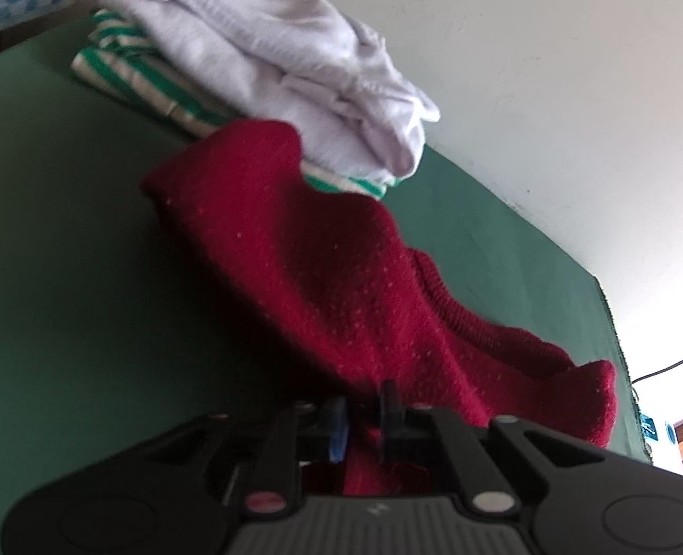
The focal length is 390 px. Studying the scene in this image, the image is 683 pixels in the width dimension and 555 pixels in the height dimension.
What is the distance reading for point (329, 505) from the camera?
6.2cm

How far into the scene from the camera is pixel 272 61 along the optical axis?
0.726 feet

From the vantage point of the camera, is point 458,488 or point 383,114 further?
point 383,114

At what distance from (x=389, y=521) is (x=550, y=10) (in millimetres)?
483

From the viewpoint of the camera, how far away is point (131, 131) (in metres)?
0.201

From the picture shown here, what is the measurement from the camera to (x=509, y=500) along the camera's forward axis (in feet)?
0.195

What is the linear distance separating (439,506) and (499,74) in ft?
1.504

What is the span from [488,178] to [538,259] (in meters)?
0.125

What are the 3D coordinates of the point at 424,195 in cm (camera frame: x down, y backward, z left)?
(-7.7, -35.6, -7.6)

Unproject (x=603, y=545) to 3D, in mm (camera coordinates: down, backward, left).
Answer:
(44, -43, -43)

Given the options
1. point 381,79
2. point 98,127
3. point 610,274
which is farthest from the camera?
point 610,274

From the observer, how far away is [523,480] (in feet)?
0.230

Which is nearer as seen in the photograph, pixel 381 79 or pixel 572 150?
pixel 381 79

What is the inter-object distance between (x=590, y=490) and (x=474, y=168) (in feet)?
1.550

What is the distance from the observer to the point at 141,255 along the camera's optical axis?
0.163 metres

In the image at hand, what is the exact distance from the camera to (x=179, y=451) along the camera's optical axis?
0.082 metres

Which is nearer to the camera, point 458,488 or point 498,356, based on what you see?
point 458,488

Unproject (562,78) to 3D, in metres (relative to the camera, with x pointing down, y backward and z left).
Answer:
(-0.242, -0.370, -0.255)

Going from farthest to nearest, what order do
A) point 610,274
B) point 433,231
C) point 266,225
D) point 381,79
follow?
point 610,274
point 433,231
point 381,79
point 266,225

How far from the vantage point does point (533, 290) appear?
0.380 metres

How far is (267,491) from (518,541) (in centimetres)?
4.6

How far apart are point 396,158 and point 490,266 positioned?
0.573 ft

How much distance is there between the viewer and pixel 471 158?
18.36 inches
